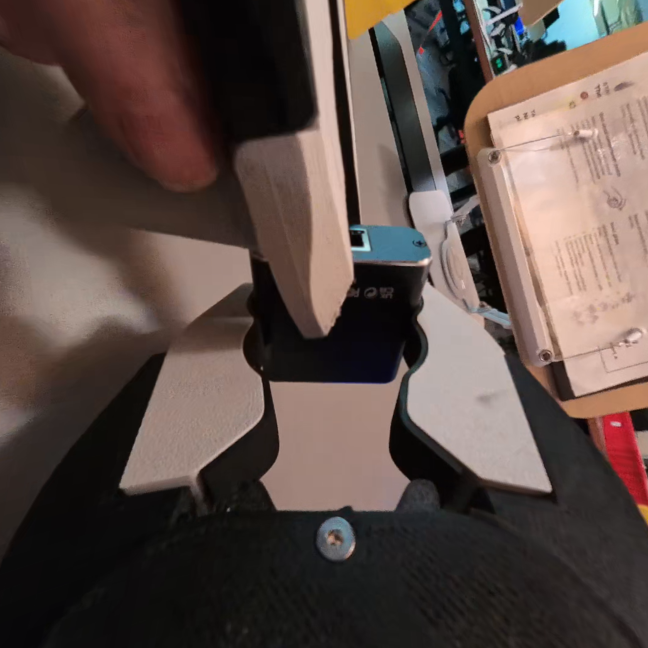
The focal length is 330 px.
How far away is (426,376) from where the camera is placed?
0.084 m

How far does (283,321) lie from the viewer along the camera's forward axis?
0.106 meters

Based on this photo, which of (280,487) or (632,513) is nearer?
(632,513)

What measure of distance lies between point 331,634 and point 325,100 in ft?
0.255

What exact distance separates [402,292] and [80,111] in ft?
0.396

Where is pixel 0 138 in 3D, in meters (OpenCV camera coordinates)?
(-0.114, -0.066, 0.119)

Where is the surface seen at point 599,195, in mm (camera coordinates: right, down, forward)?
(254, -120, 293)

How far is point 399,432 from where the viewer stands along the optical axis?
2.97 inches

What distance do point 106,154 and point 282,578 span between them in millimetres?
105

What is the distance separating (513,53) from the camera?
1.586m

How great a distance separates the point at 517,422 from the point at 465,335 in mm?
30

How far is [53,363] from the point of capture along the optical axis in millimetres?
121

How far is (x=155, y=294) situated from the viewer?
0.151 metres

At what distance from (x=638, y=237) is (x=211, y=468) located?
1.310 feet

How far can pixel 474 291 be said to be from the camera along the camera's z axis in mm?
510

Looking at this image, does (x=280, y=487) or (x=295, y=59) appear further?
(x=280, y=487)

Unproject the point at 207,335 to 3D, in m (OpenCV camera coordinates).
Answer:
(-0.033, 0.003, 0.098)

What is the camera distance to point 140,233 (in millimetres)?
151

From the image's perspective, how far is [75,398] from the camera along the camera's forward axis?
125 mm
